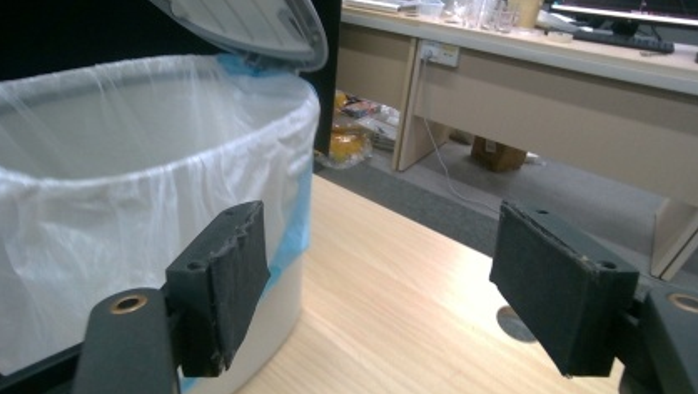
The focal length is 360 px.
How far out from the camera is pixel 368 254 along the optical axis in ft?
1.55

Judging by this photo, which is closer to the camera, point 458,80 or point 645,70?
point 645,70

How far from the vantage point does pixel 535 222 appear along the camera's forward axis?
0.08 meters

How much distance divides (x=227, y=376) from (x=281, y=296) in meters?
0.08

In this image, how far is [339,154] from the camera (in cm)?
192.6

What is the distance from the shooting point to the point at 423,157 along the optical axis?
1970 millimetres

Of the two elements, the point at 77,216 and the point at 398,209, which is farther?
the point at 398,209

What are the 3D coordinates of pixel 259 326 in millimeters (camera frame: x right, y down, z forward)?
(-74, 108, 301)

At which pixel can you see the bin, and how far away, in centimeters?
[119,204], 16.5 centimeters

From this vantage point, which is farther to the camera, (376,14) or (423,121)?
(423,121)

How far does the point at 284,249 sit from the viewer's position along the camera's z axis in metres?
0.25

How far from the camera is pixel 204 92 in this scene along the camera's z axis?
33.6 centimetres

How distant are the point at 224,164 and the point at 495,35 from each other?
4.566ft

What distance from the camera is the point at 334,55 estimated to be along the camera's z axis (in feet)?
5.01

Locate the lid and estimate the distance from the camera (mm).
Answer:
[244,25], 278 mm

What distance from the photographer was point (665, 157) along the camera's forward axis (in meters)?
1.19

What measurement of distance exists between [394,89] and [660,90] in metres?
0.96

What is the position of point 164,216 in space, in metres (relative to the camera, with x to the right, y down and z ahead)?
(-0.089, 0.009, 0.173)

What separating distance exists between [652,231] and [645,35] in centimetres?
80.9
